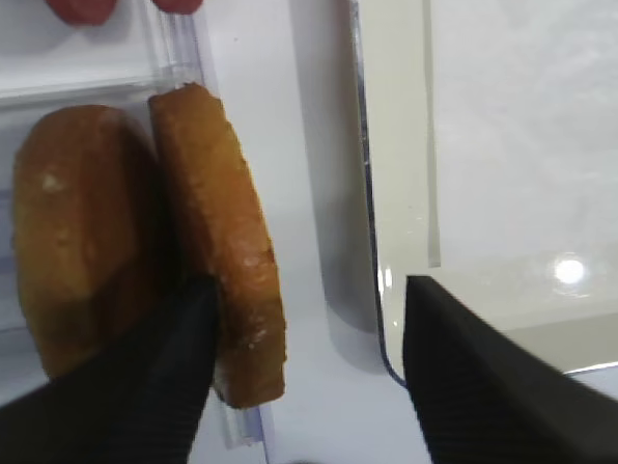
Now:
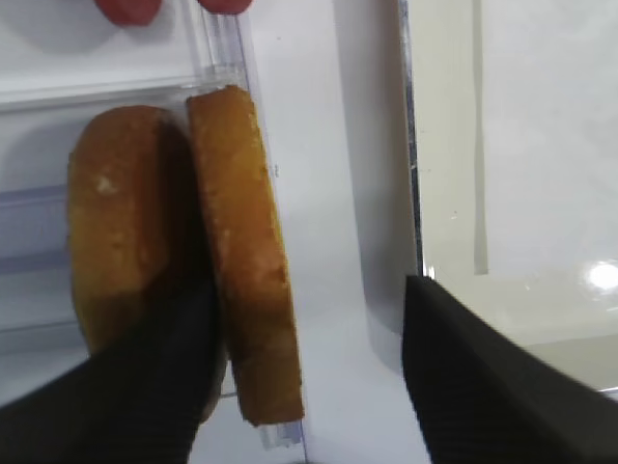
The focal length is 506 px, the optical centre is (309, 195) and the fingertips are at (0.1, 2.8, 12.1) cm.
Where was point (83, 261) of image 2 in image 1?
[28, 260]
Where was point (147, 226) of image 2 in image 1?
[95, 224]
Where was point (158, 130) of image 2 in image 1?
[106, 128]
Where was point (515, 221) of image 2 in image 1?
[466, 214]
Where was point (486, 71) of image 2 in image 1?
[436, 70]
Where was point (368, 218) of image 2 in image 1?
[326, 217]
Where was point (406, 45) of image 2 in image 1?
[358, 45]
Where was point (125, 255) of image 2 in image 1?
[71, 252]
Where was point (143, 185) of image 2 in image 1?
[91, 182]
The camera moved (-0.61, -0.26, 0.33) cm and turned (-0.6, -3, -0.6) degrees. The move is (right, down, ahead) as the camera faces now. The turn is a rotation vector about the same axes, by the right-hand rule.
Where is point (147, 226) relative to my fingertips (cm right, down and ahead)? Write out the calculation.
Match in image 1: (95, 224)
Lens distortion: small
Without the rotation = (95, 224) rotated by (0.6, 3, 0.6) degrees = (125, 216)
Shift in x = 125 - 147 = -22 px
Pixels from centre = 125 - 309 = -184 px
Depth = (focal length * move right - pixels from centre * move ahead) / shift = (506 * (-0.61) - (-184) * 0.33) / (-22) = (-308.66 - (-60.72)) / (-22) = -247.94 / (-22) = 11.3 cm
Right of the camera = (x - centre x) * depth / focal length = (147 - 309) * 11.3 / 506 = -3.6 cm
Down from the camera = (y - centre y) * depth / focal length = (226 - 195) * 11.3 / 506 = 0.7 cm
Offset = (right, down, depth) - fingertips = (-3.6, 0.7, 11.3) - (0.1, 2.8, 12.1) = (-3.7, -2.1, -0.8) cm
Between the fingers? no
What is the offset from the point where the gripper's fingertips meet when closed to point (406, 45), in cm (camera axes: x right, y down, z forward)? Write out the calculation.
Match in image 1: (358, 45)
Lens distortion: small
Without the rotation = (358, 45) rotated by (0.6, 3, 0.6) degrees = (387, 39)
Shift in x = 387 - 406 = -19 px
Pixels from centre = 387 - 309 = 78 px
Depth = (focal length * move right - pixels from centre * move ahead) / shift = (506 * (-0.61) - 78 * 0.33) / (-19) = (-308.66 - 25.74) / (-19) = -334.4 / (-19) = 17.6 cm
Right of the camera = (x - centre x) * depth / focal length = (406 - 309) * 17.6 / 506 = 3.4 cm
Down from the camera = (y - centre y) * depth / focal length = (45 - 195) * 17.6 / 506 = -5.2 cm
Offset = (right, down, depth) - fingertips = (3.4, -5.2, 17.6) - (0.1, 2.8, 12.1) = (3.3, -8.0, 5.5) cm
Between the fingers? no
